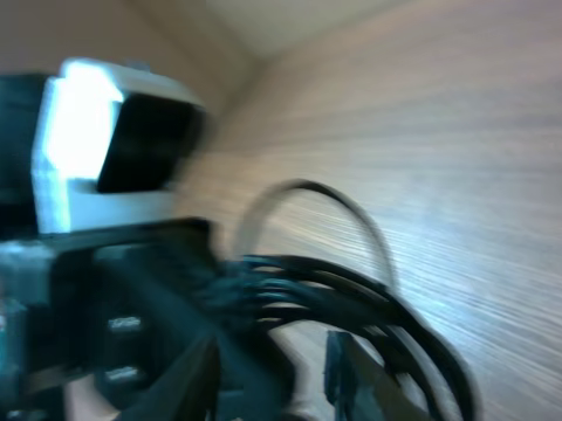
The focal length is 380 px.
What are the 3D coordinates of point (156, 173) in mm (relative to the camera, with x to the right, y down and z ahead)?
(-51, -15, 153)

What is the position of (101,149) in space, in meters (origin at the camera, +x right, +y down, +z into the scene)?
(-0.064, -0.022, 0.134)

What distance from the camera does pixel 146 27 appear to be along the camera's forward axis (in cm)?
78.4

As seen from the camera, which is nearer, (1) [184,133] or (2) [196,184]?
(1) [184,133]

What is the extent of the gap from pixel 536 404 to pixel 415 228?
15.1 cm

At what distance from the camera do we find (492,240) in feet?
0.888

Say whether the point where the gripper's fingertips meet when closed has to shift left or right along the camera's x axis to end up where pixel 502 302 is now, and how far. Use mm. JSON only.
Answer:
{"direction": "right", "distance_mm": 144}

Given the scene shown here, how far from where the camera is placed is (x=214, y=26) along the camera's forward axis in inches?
33.03

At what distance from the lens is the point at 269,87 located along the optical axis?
0.760 meters

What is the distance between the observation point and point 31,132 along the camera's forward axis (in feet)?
0.602

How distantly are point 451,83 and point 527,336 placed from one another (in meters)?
0.263

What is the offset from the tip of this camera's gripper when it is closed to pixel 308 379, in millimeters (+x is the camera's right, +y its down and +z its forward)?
(24, 107, 223)

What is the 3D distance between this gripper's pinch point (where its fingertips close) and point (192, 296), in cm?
4.8

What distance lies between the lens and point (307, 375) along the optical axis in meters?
0.321

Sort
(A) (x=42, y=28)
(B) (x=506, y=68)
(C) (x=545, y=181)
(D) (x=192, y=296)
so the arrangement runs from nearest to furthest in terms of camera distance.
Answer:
(D) (x=192, y=296), (C) (x=545, y=181), (B) (x=506, y=68), (A) (x=42, y=28)

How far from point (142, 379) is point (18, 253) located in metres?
0.064

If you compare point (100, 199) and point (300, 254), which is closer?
point (100, 199)

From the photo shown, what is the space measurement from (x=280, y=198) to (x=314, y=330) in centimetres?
20.7

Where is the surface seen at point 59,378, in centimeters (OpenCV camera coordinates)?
(-8.7, 6.6, 14.7)

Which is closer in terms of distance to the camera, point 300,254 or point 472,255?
point 472,255

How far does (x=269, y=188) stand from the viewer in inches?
21.22

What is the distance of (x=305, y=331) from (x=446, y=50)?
0.340 metres

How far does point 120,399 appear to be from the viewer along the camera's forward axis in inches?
5.59

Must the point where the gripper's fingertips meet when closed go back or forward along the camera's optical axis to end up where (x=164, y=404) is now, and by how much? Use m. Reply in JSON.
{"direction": "back", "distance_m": 0.036}

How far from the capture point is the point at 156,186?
0.157m

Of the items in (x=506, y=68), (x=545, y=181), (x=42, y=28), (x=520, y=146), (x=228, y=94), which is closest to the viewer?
(x=545, y=181)

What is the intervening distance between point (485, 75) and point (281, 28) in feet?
1.644
